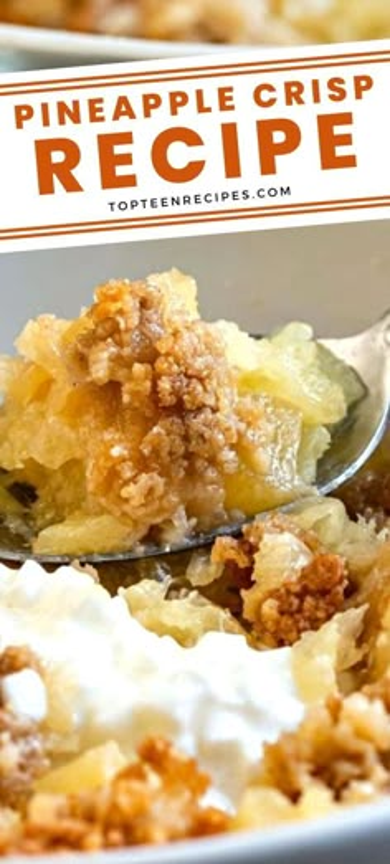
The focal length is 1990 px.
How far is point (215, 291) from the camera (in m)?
0.357
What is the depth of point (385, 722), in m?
0.245
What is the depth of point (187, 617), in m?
0.286
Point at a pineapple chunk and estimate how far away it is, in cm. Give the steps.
Location: (296, 377)
Endpoints: (260, 341), (339, 420)
Size in pixels = √((339 − 260)² + (420 − 341)²) = 112 px
Physical size ≈ 1.8 cm
Depth = focal length × physical size / size in pixels = 1990 × 1.8 / 112 = 32.0 cm
